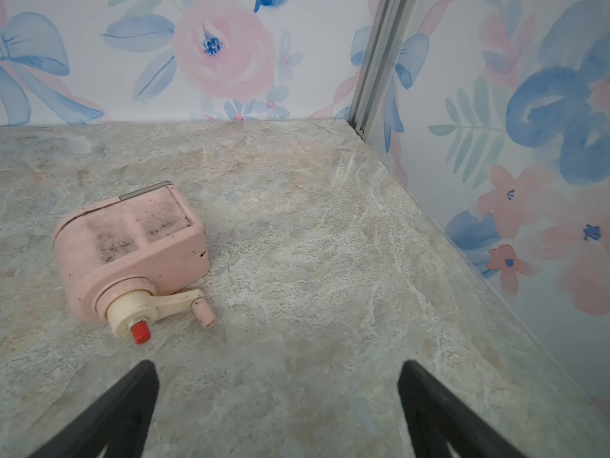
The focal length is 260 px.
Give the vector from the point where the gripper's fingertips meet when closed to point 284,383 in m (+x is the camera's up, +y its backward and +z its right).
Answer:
(-0.047, -0.078, -0.006)

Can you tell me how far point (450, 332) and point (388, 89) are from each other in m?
0.363

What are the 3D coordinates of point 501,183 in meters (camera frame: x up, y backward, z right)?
(0.045, -0.289, 0.203)

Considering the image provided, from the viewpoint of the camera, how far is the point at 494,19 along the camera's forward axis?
0.285m

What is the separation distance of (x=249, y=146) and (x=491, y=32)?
0.295m

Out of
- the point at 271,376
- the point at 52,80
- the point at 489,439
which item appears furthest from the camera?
the point at 52,80

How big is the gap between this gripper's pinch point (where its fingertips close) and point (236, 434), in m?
0.090

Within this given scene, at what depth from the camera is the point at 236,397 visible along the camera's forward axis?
16.1cm

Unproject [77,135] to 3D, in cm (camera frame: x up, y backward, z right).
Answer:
(11.4, -30.8, -29.8)

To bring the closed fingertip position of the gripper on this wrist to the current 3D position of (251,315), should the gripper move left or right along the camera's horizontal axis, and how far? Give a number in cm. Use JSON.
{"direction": "left", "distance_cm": 3.4}

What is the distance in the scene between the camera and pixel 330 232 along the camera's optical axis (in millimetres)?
276

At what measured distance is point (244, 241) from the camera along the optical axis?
0.243m

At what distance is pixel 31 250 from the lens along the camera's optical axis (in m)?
0.195

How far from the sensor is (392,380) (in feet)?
0.623

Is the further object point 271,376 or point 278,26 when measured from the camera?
point 278,26

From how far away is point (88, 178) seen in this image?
0.859 ft

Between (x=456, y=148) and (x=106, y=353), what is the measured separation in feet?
1.315

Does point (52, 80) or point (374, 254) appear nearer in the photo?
point (374, 254)

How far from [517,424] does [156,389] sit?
234 mm

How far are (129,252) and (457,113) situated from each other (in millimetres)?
373

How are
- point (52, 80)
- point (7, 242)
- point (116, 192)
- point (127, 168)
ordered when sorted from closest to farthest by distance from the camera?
point (7, 242) → point (116, 192) → point (127, 168) → point (52, 80)

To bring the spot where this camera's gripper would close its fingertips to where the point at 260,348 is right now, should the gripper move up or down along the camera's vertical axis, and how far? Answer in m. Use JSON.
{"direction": "down", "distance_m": 0.030}

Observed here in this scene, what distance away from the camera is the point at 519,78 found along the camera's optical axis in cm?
26.8

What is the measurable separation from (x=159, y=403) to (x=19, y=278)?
206 millimetres

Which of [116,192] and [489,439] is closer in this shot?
[489,439]

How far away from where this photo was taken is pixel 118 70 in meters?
0.327

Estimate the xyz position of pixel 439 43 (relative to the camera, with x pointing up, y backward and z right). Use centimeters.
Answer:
(22.1, -34.5, 17.0)
